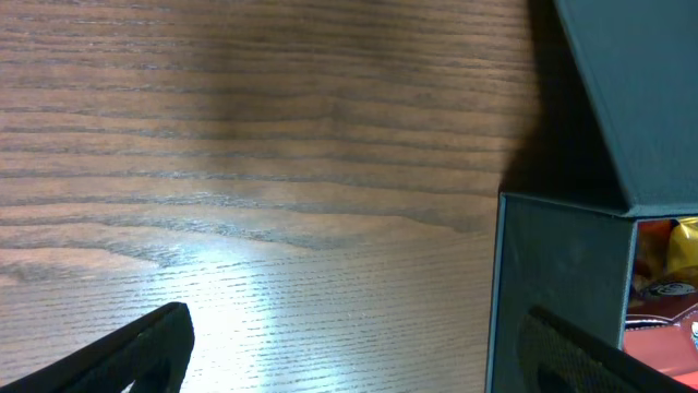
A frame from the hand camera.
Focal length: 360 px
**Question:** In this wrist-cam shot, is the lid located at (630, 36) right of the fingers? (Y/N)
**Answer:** Y

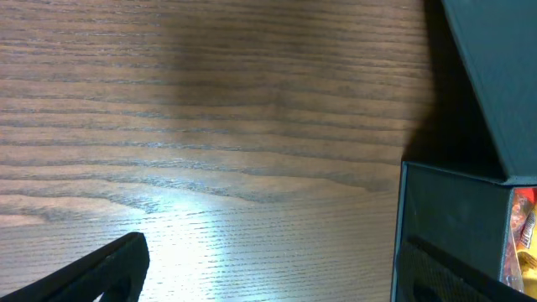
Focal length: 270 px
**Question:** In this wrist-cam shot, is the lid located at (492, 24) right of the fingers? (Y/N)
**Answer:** Y

